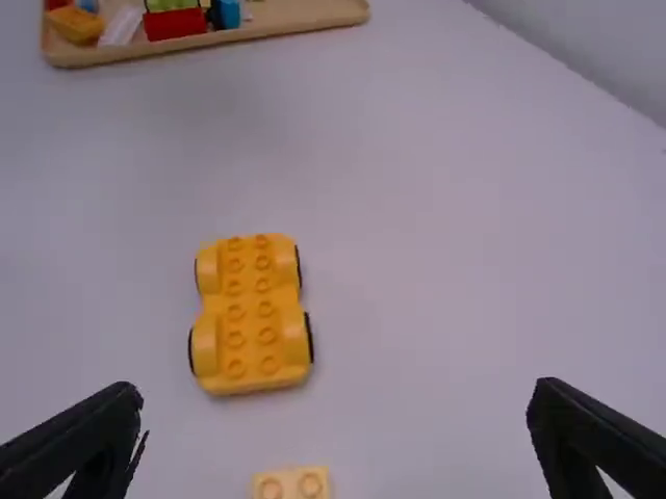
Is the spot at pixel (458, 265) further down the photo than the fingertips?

No.

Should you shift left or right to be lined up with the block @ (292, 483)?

Going by the photo, left.

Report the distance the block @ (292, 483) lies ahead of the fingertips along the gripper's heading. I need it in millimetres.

Roughly 40 mm ahead of the tips.

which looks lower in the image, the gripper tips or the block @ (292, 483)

The block @ (292, 483) is lower in the image.

